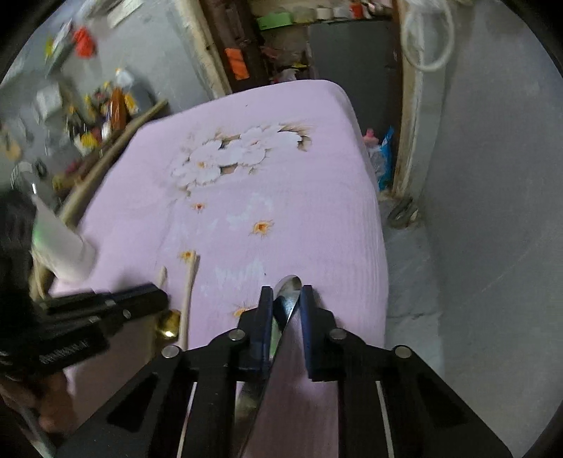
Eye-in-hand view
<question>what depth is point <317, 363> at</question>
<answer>~6.9 centimeters.</answer>
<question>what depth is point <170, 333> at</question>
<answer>~13.0 centimeters.</answer>
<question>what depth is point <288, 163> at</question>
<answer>~20.5 centimeters.</answer>
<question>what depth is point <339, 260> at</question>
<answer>~13.7 centimeters.</answer>
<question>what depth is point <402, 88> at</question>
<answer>~58.1 centimeters.</answer>
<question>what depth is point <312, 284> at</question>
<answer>~13.1 centimeters.</answer>
